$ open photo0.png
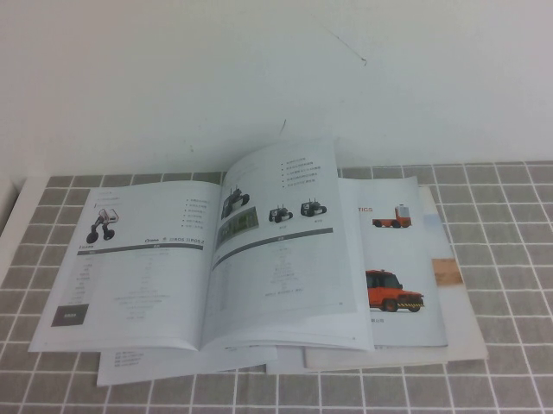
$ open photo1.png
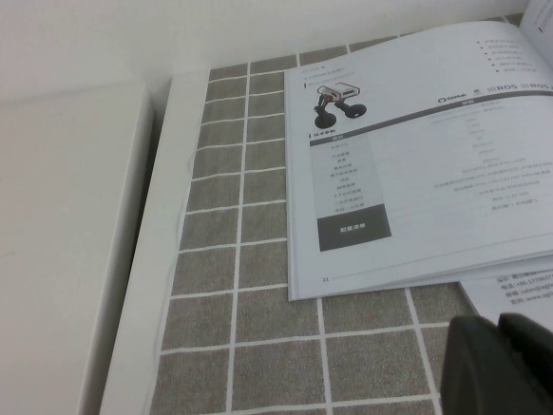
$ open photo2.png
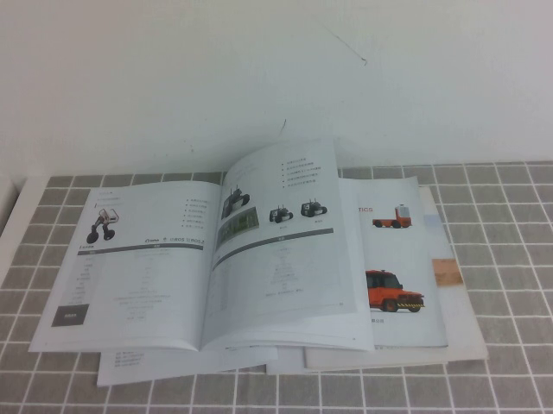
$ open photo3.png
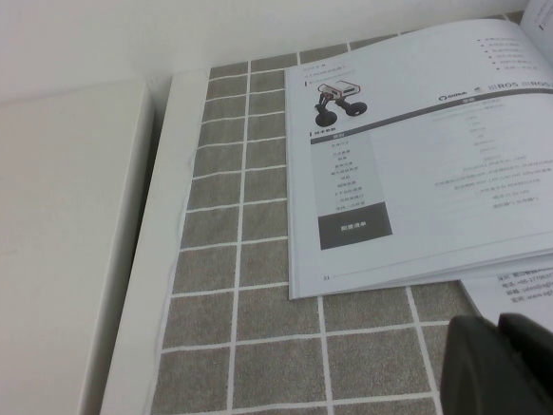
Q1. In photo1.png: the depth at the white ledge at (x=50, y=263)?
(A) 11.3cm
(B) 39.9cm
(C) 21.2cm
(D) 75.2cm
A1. B

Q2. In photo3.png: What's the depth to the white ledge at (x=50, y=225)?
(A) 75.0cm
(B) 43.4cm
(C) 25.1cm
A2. B

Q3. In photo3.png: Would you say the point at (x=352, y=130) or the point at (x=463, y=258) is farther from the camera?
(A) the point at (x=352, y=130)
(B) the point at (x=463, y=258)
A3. A

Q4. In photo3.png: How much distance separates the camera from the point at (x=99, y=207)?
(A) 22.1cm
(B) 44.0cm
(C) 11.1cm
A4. B

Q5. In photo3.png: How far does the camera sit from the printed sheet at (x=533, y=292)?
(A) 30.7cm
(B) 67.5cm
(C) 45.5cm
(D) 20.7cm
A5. A

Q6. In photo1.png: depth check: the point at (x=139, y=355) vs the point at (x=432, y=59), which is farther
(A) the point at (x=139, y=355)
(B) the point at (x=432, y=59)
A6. B

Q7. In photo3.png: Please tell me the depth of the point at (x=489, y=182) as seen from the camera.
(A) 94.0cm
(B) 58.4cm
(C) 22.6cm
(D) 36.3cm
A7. D

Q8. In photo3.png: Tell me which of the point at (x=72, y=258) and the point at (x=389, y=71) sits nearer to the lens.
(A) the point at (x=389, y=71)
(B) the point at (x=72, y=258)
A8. B

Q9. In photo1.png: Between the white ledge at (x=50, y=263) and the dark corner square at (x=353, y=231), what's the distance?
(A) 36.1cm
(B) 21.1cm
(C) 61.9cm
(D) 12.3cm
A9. B

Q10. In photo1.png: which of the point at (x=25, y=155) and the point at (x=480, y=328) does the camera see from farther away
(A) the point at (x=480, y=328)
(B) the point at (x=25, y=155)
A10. B

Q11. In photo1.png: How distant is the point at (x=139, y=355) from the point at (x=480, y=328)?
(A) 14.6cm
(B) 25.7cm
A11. B

